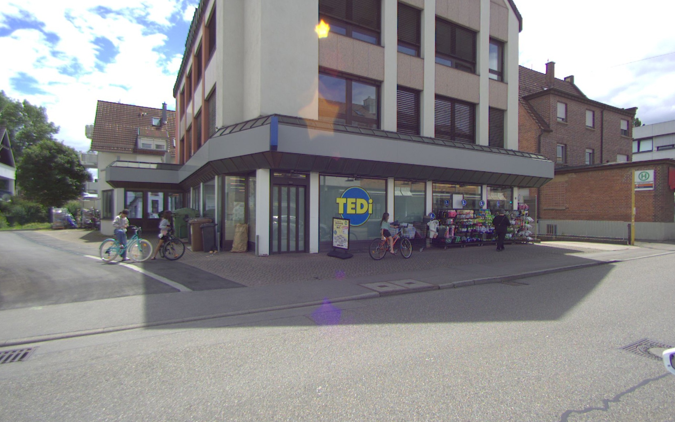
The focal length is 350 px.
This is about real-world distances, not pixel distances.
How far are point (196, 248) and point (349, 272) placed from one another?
6.04 m

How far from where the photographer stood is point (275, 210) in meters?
11.0

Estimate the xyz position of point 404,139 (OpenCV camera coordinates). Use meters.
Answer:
(2.27, -2.33, 12.06)

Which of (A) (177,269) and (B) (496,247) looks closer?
(A) (177,269)

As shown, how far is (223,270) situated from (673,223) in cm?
2452

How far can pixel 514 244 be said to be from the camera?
14666mm

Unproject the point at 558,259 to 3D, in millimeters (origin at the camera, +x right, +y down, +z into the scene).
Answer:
(7126, 1489, 11418)

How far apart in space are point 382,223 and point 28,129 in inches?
2633

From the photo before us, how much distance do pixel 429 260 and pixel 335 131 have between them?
15.3 ft

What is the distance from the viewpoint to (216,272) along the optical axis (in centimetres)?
820

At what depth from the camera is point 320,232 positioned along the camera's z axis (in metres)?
11.7

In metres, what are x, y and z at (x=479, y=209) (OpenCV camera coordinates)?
(6.04, -0.04, 15.03)

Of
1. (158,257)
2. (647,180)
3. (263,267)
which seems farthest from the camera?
(647,180)

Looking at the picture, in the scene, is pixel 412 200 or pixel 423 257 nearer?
pixel 423 257

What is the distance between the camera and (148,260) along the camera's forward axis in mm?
9321

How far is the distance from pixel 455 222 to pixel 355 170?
17.1ft

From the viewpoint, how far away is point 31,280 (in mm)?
6830

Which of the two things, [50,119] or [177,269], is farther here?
[50,119]

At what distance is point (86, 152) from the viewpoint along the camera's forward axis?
37.3 metres

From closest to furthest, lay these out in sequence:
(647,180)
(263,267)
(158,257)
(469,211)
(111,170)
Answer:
(263,267) < (158,257) < (469,211) < (647,180) < (111,170)

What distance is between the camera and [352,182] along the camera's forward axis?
12.2 meters

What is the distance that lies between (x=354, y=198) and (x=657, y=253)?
11702mm

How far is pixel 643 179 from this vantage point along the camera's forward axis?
657 inches
